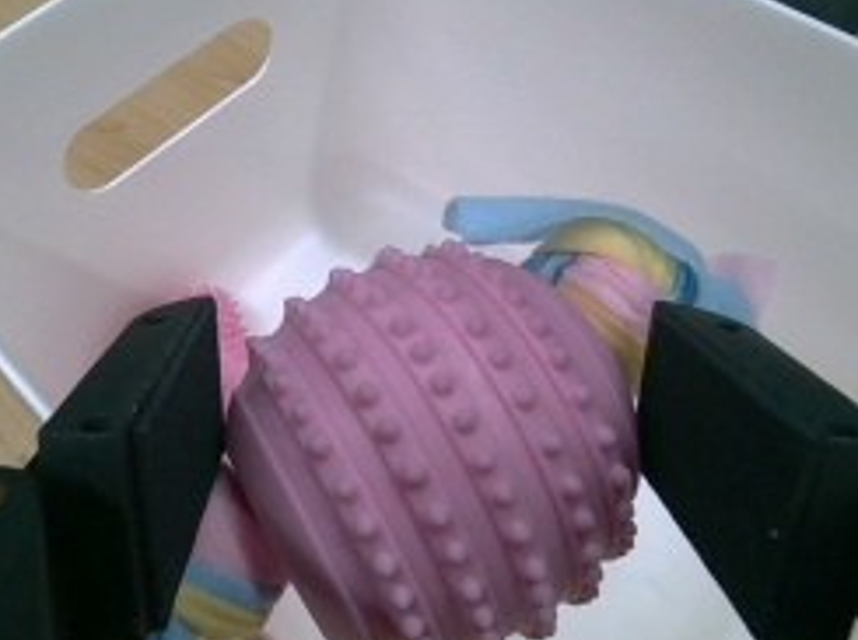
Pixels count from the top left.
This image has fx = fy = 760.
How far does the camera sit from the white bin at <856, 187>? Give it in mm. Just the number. 194
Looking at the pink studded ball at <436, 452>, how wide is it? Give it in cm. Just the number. 5
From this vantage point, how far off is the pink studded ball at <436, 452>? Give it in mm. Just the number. 86
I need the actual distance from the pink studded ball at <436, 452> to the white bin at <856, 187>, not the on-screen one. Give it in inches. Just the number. 7
